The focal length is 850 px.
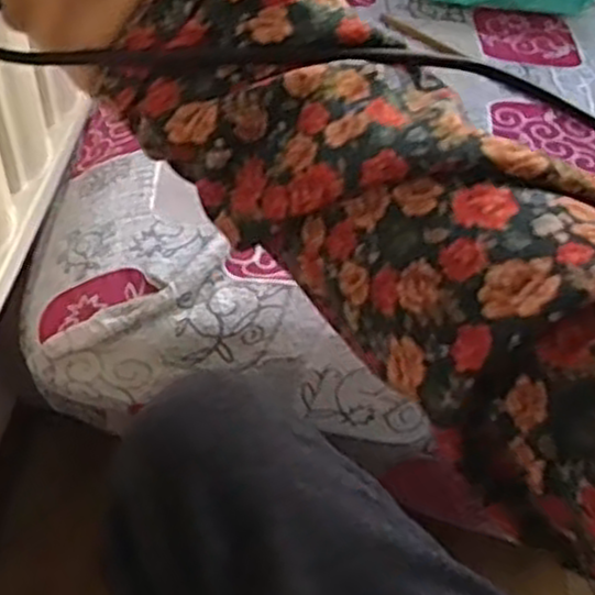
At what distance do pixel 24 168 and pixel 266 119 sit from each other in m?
0.474

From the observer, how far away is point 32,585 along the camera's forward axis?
35.41 inches

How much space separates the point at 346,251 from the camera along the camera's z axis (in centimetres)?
25.4

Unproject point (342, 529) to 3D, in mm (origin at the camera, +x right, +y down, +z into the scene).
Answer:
(24, 127, 504)

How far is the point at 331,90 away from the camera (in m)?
0.261

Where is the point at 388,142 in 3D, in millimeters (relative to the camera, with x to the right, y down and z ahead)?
(27, -46, 247)

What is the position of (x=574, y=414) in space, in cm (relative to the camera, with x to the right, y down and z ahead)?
(6.7, 2.7, 21.7)

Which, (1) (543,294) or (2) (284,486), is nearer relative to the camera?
(1) (543,294)

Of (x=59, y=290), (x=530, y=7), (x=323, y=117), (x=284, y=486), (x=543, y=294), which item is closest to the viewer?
(x=543, y=294)

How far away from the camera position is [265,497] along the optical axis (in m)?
0.504

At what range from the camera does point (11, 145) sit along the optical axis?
25.83 inches

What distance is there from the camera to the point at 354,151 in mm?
248

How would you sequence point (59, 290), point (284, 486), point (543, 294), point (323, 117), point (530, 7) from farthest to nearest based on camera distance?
point (530, 7), point (59, 290), point (284, 486), point (323, 117), point (543, 294)

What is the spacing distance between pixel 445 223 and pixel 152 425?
321 millimetres

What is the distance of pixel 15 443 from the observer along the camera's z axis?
913 millimetres

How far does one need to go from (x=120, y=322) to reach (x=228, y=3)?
384 millimetres

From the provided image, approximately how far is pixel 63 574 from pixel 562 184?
31.40 inches

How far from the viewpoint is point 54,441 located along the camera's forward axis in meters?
0.926

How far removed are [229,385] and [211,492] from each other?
0.062 m

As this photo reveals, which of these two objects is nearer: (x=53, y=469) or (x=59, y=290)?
(x=59, y=290)

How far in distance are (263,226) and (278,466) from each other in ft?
0.877

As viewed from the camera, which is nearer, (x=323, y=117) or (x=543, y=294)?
(x=543, y=294)

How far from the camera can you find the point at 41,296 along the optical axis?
26.50 inches
